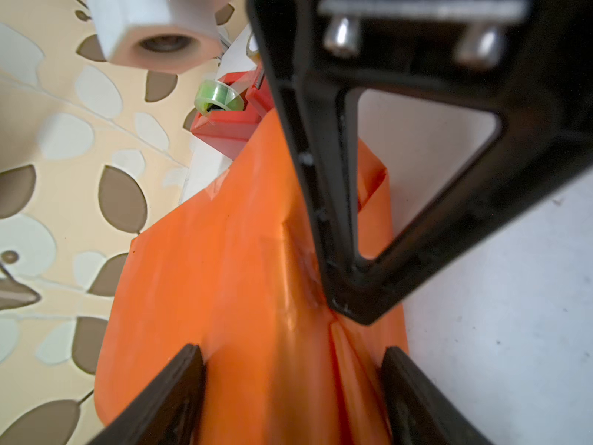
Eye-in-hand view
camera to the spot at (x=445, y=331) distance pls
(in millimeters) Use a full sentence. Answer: The z-distance from the camera to the spot at (x=445, y=331) is 109 mm.
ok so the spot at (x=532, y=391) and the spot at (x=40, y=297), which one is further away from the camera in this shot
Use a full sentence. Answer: In terms of distance to the camera, between the spot at (x=532, y=391) and the spot at (x=40, y=297) the larger belongs to the spot at (x=40, y=297).
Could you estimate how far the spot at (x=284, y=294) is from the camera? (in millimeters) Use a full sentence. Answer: The distance between the camera and the spot at (x=284, y=294) comes out to 75 mm.
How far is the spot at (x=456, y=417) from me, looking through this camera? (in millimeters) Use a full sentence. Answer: In camera coordinates, the spot at (x=456, y=417) has a depth of 62 mm.
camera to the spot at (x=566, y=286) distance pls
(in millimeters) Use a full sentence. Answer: The depth of the spot at (x=566, y=286) is 88 mm.
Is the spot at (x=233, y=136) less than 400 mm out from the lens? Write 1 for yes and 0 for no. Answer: 1
